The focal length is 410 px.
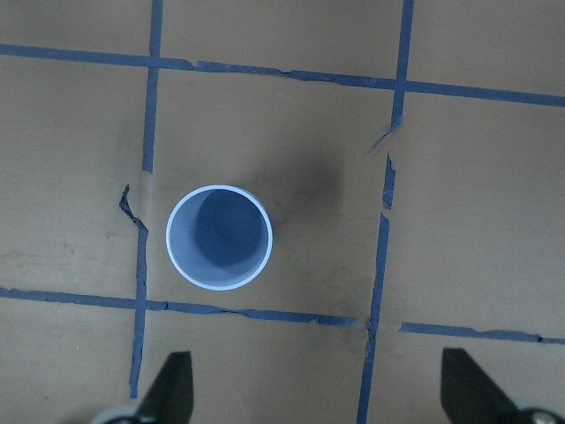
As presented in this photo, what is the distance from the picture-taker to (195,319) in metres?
0.414

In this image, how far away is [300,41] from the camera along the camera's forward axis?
0.384 meters

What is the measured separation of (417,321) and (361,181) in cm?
15.4

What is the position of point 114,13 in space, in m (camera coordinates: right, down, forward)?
(-0.162, -0.183, 0.380)

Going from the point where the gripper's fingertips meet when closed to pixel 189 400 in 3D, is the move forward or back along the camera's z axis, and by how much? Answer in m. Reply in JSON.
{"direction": "back", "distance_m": 0.019}

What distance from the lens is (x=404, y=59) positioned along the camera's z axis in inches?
15.22

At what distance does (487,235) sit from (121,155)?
0.368 metres

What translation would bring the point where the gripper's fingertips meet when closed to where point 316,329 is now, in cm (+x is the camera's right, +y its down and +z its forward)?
(1.8, 6.3, 25.5)

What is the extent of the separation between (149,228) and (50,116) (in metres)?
0.142

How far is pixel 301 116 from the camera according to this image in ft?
1.284

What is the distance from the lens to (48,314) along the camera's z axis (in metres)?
0.412

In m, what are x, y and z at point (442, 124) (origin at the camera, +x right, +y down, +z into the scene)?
(0.149, -0.081, 0.393)

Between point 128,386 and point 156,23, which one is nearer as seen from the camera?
point 156,23

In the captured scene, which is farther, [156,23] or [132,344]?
[132,344]

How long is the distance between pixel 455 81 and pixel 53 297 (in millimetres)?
449

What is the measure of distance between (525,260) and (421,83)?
0.672 feet

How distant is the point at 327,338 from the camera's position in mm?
416

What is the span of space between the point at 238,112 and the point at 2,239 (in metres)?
0.267

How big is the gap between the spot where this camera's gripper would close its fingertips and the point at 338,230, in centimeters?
25.1

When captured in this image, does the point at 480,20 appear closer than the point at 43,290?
Yes

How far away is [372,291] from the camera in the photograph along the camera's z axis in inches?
16.17

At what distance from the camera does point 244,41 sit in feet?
1.259

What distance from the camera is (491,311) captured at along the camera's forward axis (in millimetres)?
414

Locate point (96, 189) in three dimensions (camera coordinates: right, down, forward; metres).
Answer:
(-0.187, -0.019, 0.398)

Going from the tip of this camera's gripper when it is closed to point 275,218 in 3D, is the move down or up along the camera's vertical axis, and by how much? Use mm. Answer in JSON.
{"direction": "up", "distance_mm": 51}
